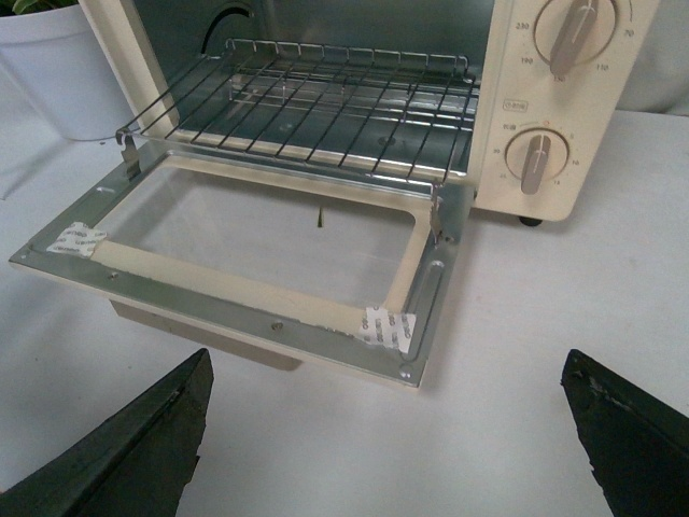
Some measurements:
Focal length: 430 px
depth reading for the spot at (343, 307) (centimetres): 25
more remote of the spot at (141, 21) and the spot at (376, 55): spot at (376, 55)
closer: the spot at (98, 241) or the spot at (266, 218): spot at (98, 241)
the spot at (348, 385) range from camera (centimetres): 26
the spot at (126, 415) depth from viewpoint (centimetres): 7
